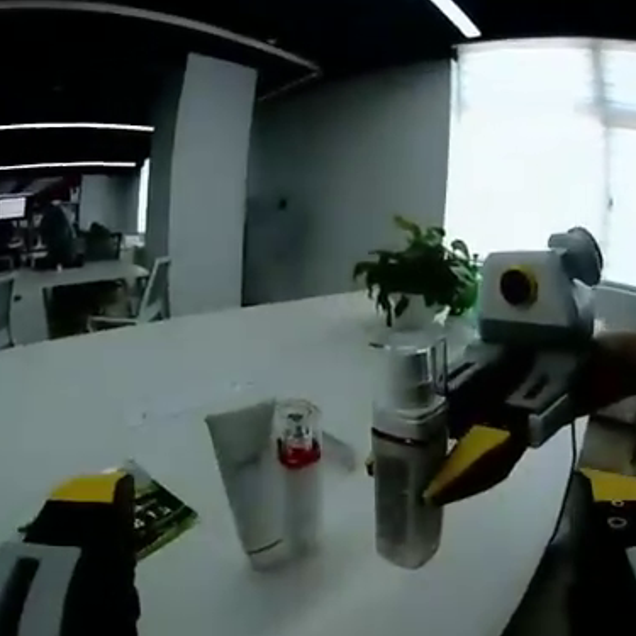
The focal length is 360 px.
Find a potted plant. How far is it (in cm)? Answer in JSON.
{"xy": [421, 280], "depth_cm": 106.5}
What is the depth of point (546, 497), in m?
0.388
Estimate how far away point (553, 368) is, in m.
0.185
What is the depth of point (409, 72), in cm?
252.8
